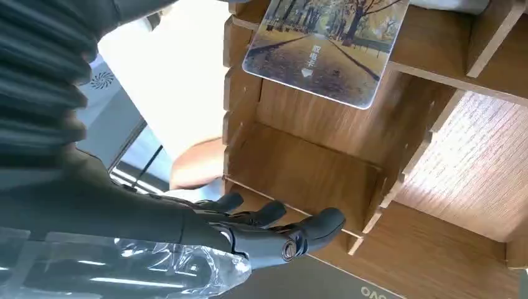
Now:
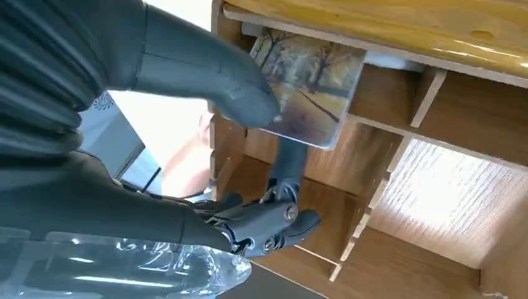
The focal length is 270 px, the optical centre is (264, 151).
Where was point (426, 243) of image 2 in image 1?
[449, 215]
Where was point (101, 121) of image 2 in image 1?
[99, 101]
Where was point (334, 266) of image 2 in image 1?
[355, 239]
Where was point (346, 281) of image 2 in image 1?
[365, 255]
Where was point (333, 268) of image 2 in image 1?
[353, 241]
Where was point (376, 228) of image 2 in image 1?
[396, 201]
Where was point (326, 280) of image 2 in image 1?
[345, 253]
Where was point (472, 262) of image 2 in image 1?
[498, 235]
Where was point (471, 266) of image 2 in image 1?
[496, 240]
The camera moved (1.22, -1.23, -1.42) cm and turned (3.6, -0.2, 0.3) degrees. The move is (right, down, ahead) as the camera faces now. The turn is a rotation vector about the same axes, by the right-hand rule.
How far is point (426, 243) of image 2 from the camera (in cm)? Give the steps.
Same point in image 1: (449, 215)
Lens distortion: small
Without the rotation = (449, 215) rotated by (-3.6, 0.2, -0.3) degrees = (454, 232)
Parallax in x = 454 - 426 = 28 px
Pixels from centre = 454 - 264 = 190 px
Depth = (focal length * move right - pixels from centre * move ahead) / parallax = (270 * 1.22 - 190 * (-1.42)) / 28 = (329.4 - (-269.8)) / 28 = 599.2 / 28 = 21.4 cm
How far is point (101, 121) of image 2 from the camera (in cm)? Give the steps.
Same point in image 1: (99, 101)
Lens distortion: small
Without the rotation = (99, 101) rotated by (-3.6, 0.2, -0.3) degrees = (102, 119)
Parallax in y = 119 - 121 = -2 px, too small to triangulate
Depth by eye ≈ 108.4 cm
